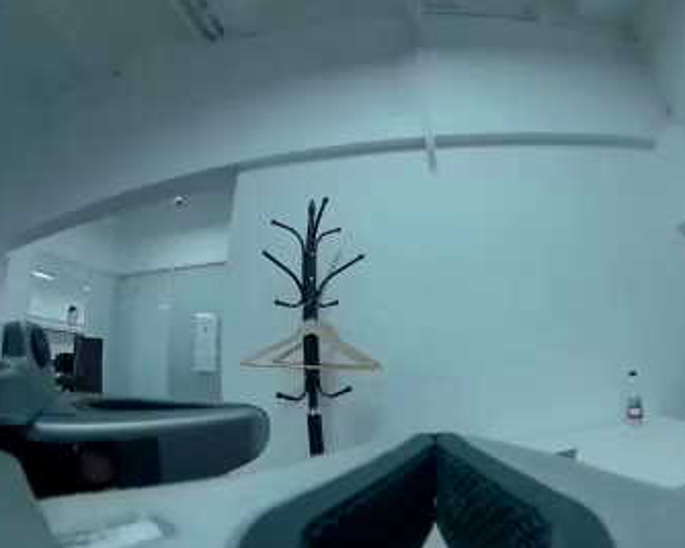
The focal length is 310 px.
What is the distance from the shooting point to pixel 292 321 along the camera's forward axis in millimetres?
1447

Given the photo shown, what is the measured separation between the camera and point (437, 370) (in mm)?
1198

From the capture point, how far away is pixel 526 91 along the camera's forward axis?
132.6cm

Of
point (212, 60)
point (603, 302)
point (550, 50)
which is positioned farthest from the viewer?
point (212, 60)

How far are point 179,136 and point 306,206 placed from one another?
1.120 metres

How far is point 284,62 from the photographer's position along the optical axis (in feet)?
6.130

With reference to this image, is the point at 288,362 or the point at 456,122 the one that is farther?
the point at 456,122

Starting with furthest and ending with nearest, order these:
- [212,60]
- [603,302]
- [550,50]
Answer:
1. [212,60]
2. [550,50]
3. [603,302]

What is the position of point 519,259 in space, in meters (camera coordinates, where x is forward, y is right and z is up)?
(1.197, 0.769, 0.064)

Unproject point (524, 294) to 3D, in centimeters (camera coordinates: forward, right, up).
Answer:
(115.7, 76.4, -9.2)

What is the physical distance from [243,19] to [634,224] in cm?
296.0

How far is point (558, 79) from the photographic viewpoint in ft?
4.226

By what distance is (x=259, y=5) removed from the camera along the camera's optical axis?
1.904 meters

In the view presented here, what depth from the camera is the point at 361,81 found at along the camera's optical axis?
1640 millimetres

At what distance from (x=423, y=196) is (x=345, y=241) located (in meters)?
0.428

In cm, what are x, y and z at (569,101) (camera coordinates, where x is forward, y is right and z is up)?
(123.7, 117.0, 97.0)

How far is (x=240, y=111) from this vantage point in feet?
6.016

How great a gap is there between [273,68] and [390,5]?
901 millimetres

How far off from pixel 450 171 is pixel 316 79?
1.027 meters

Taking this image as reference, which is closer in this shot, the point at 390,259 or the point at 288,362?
the point at 288,362

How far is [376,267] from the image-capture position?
138.8 cm

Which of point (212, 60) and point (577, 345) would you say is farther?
point (212, 60)

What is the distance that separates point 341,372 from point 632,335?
1.317 metres
